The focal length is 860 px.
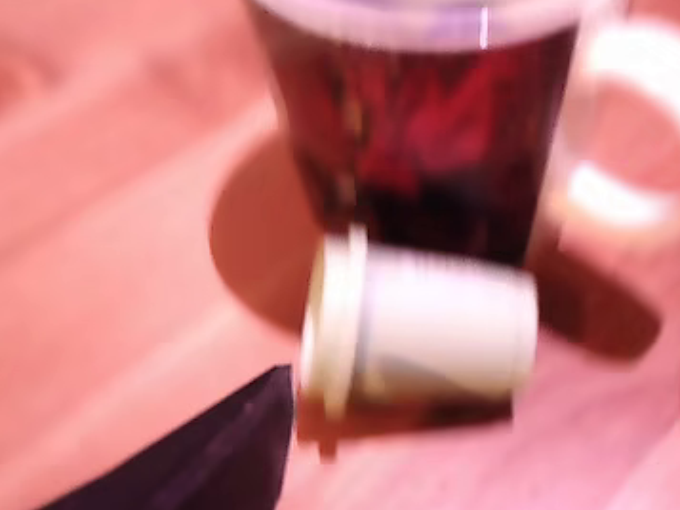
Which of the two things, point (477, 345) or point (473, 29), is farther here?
point (477, 345)

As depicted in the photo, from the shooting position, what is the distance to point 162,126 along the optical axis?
25.4 centimetres

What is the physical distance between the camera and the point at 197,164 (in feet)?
0.798

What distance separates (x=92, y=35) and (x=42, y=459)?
0.148 meters

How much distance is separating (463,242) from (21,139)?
5.32 inches

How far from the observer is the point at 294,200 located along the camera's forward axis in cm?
23.1

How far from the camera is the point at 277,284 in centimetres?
21.4

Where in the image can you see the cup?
[425, 19]

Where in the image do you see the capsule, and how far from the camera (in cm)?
(418, 330), 16.7 cm

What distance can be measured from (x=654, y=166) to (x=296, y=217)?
0.098m

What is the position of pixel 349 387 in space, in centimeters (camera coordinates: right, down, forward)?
(0.2, 2.5, 16.9)

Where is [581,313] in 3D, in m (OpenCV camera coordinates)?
(0.057, 0.014, 0.200)

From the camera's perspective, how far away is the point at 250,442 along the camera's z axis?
118mm

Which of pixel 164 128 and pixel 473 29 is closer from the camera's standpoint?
pixel 473 29

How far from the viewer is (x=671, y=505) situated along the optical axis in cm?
17.0

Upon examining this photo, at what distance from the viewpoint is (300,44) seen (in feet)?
0.516

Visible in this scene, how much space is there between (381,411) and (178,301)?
0.189 feet

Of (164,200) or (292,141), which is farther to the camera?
(164,200)

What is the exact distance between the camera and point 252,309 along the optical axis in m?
0.210
